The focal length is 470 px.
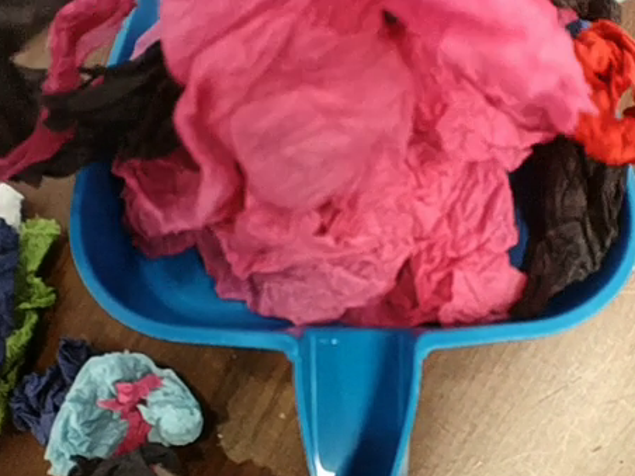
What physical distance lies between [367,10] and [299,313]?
0.054m

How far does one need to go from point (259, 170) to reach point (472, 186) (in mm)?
39

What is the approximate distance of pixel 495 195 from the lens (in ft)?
0.270

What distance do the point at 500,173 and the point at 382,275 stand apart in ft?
0.094

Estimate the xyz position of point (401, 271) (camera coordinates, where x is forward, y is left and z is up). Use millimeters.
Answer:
(86, -15, -6)

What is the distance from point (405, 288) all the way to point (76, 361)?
11.7 centimetres

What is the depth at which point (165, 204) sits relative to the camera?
0.080 metres

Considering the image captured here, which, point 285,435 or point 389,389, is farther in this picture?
point 285,435

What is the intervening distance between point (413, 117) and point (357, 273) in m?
0.028

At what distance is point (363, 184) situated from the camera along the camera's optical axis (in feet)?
0.244

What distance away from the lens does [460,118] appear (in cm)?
7.2

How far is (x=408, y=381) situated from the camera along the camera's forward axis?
2.86 inches

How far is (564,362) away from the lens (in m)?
0.138

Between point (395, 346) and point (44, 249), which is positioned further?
point (44, 249)

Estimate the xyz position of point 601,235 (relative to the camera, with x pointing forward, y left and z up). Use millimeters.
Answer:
(77, -52, 2)

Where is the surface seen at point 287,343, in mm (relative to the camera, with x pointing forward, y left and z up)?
(73, 5, -16)

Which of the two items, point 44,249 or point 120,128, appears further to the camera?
point 44,249

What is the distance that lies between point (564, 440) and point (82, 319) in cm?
17.6

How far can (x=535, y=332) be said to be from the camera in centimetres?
7.2

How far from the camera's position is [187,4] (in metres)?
0.060

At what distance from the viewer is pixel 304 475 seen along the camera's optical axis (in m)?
0.139
